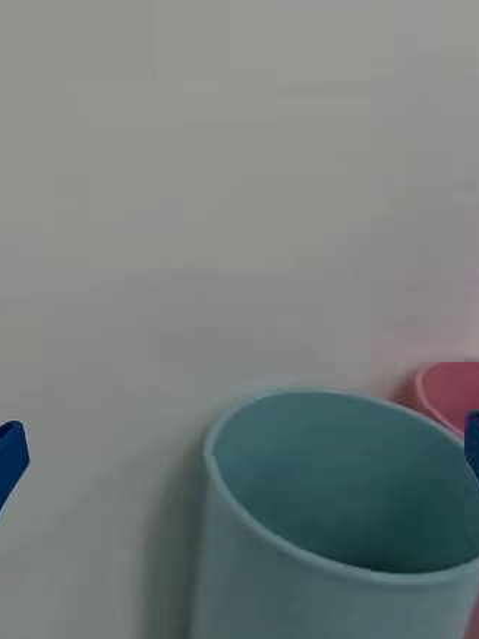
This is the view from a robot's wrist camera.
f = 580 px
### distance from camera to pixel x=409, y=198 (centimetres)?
39.1cm.

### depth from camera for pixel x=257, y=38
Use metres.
0.293m.

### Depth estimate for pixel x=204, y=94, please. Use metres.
0.290m.

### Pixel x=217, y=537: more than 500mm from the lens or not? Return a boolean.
False

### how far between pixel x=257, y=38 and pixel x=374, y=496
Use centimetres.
30.4cm.

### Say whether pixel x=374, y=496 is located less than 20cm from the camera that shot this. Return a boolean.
False

